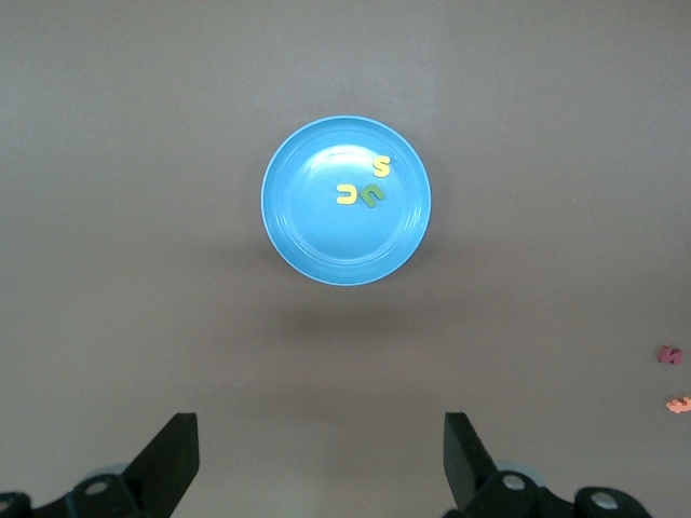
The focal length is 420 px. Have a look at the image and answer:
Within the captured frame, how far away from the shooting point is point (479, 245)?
0.521m

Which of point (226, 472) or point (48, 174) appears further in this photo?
point (226, 472)

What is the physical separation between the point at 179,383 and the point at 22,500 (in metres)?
0.501

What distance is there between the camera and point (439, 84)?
1.568 feet

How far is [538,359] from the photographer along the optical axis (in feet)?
1.822

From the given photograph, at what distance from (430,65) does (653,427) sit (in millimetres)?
573

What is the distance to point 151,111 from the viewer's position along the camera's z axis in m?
0.484

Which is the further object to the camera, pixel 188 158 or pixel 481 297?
pixel 481 297

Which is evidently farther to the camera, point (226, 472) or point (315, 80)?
point (226, 472)

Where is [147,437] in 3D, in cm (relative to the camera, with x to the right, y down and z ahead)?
(-28.3, 24.4, 58.2)

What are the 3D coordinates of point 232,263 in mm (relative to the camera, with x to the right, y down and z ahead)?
(-146, 0, 526)

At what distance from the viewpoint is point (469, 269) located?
0.527 m

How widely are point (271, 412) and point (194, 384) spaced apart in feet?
0.362

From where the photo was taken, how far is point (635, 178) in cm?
50.1

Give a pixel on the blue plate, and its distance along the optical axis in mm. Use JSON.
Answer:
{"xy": [303, 232], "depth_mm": 510}

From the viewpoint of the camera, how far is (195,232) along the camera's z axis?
0.517 m

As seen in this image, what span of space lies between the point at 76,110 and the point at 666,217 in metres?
0.722

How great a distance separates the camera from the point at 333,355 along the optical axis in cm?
55.3
